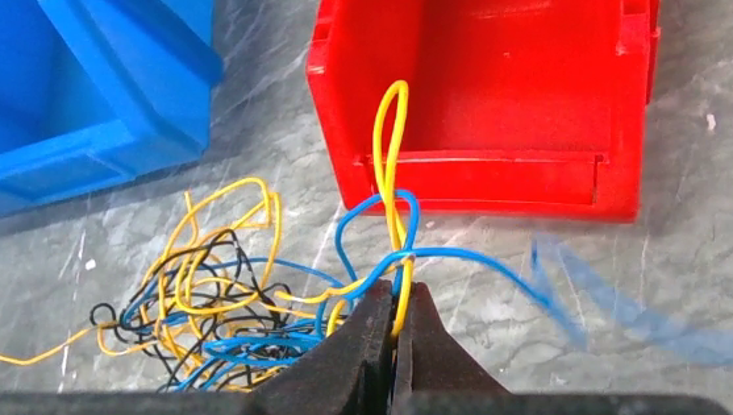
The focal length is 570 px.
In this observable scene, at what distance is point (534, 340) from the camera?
0.23 m

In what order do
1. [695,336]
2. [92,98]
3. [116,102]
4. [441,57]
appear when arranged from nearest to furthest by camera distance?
[695,336]
[116,102]
[441,57]
[92,98]

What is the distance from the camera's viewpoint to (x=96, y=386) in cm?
31.1

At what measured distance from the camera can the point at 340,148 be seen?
233 millimetres

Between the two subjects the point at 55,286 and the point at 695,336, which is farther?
the point at 55,286

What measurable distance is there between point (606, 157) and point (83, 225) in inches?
11.68

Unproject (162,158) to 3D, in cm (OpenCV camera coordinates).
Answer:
(-10.1, -2.4, 29.8)

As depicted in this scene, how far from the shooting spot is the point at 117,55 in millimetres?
260

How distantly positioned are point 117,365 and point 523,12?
277mm

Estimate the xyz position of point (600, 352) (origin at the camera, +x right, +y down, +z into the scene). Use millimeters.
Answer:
(94, 58, 219)

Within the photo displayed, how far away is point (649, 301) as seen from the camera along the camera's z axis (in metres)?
0.22

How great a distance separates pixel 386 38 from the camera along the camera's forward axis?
262 mm

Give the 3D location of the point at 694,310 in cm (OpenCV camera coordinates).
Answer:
(12.8, 4.0, 21.0)

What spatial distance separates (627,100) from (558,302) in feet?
0.30

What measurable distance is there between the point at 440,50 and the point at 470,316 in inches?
5.35

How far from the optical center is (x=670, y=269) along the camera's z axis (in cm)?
21.8

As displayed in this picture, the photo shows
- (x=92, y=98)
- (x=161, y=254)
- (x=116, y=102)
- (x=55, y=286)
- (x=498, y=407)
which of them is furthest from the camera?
(x=92, y=98)

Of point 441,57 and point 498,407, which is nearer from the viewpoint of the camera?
point 498,407

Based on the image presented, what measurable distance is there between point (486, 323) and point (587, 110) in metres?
0.11

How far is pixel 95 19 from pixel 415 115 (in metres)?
0.15

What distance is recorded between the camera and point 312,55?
0.725 feet

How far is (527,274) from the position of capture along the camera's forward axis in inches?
9.48

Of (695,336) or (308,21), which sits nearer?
(695,336)
